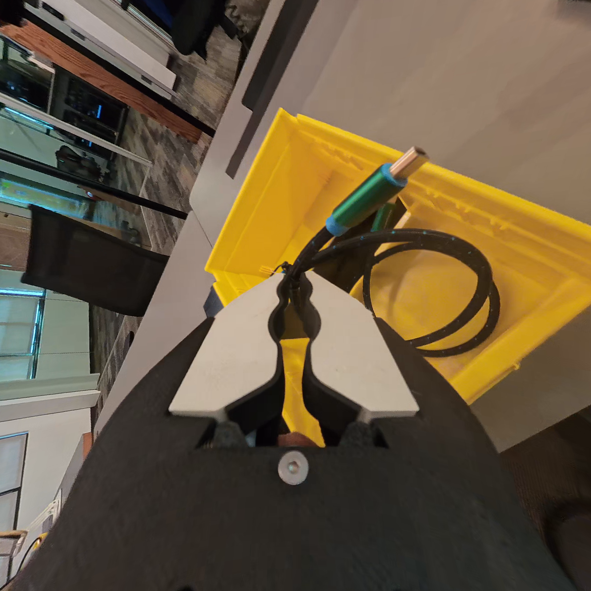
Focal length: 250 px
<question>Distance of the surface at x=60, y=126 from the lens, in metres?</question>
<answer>2.825</answer>
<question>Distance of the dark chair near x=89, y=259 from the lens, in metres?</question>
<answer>0.912</answer>
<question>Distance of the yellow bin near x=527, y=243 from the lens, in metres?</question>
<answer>0.145</answer>
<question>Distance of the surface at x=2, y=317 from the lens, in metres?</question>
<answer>4.201</answer>
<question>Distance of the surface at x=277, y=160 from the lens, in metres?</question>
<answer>0.288</answer>
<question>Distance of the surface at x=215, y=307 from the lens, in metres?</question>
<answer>0.526</answer>
